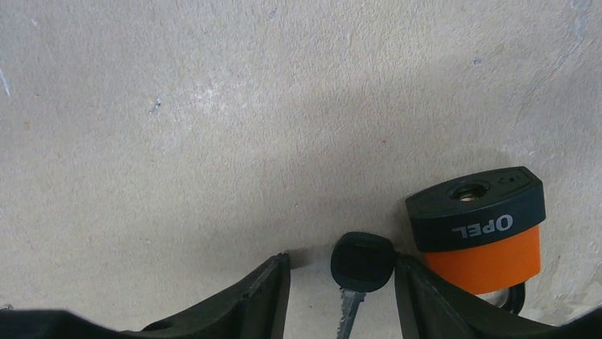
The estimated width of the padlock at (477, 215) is 4.5 centimeters.
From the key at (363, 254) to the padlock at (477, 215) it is 5.0 centimeters.
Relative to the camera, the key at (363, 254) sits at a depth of 14.5 centimeters.
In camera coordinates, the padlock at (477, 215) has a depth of 11.5 centimeters.
